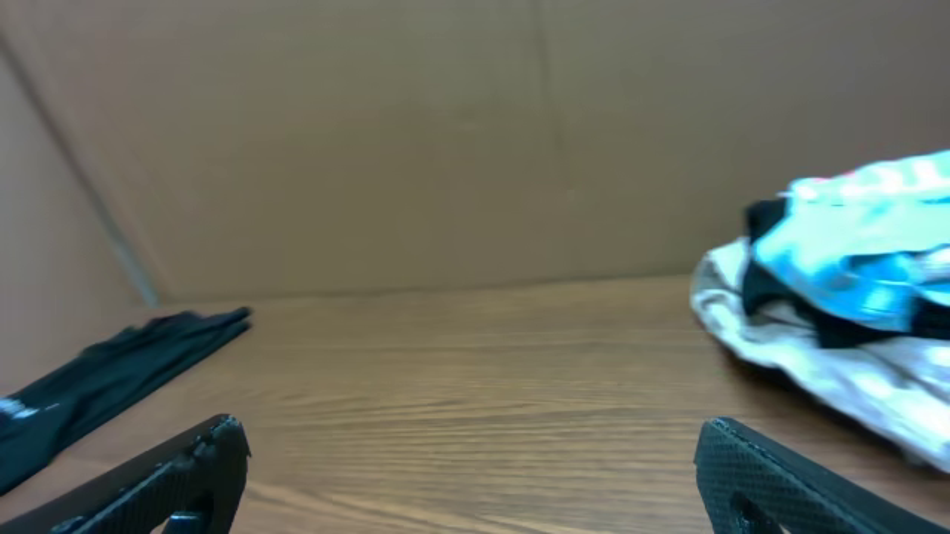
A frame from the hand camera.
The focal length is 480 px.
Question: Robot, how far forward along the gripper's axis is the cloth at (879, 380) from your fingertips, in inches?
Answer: 6 inches

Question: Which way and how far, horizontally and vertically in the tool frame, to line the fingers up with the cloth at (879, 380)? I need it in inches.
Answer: right: 10 inches and down: 4 inches

